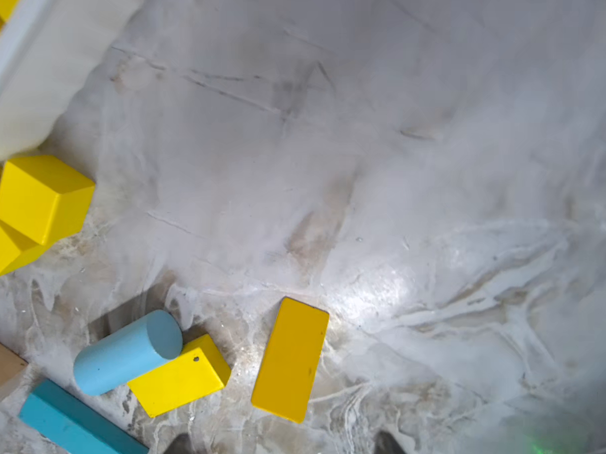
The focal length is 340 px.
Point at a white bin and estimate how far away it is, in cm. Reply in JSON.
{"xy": [56, 14], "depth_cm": 11.6}
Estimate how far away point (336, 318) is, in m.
0.197
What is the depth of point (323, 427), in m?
0.224
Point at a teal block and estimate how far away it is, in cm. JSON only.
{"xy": [53, 413], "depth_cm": 23.3}
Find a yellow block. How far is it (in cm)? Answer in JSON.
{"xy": [292, 352], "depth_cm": 18.4}
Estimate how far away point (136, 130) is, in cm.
17.7
